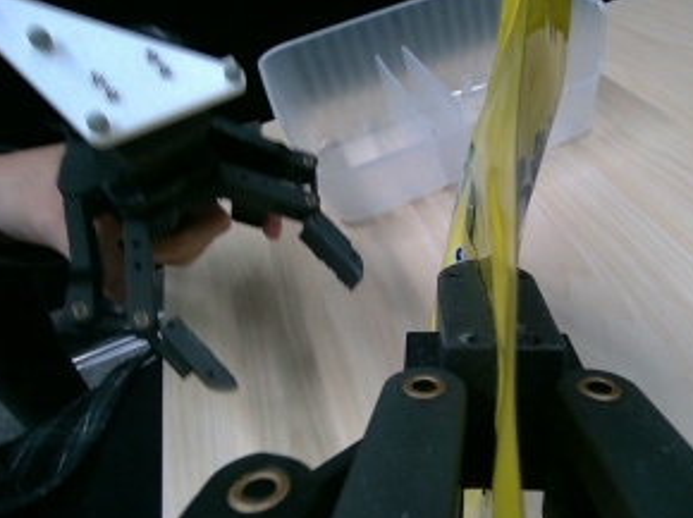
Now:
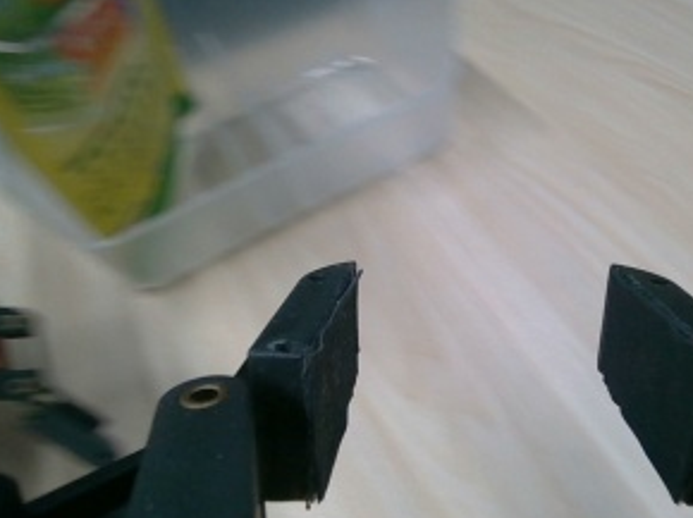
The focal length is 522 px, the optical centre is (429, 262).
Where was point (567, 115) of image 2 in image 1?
[692, 112]
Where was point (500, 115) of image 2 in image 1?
[633, 113]
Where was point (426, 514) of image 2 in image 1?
hidden
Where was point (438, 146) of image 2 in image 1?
[581, 133]
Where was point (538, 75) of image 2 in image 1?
[666, 84]
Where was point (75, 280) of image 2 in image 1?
hidden
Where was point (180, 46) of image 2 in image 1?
[384, 57]
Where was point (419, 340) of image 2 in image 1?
[569, 261]
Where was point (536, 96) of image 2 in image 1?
[664, 99]
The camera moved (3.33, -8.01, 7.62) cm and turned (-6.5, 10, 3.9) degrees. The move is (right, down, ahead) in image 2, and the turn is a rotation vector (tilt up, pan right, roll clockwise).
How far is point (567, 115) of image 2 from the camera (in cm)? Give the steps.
In image 1: (692, 112)
Lens distortion: small
Corrected for the turn = (692, 112) rotated by (6.5, -10, -3.9) degrees = (582, 44)
Disparity in y = 44 - 115 = -71 px
Pixels from centre = 44 - 262 = -218 px
Depth = (focal length × move down - pixels from centre × move ahead) / disparity = (522 × (-8.01) - (-218) × 7.62) / (-71) = (-4181.22 - (-1661.16)) / (-71) = -2520.06 / (-71) = 35.5 cm
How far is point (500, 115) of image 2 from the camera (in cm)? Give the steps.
In image 1: (633, 113)
Lens distortion: small
Corrected for the turn = (633, 113) rotated by (6.5, -10, -3.9) degrees = (527, 45)
Disparity in y = 45 - 115 = -70 px
Pixels from centre = 45 - 262 = -217 px
Depth = (focal length × move down - pixels from centre × move ahead) / disparity = (522 × (-8.01) - (-217) × 7.62) / (-70) = (-4181.22 - (-1653.54)) / (-70) = -2527.68 / (-70) = 36.1 cm
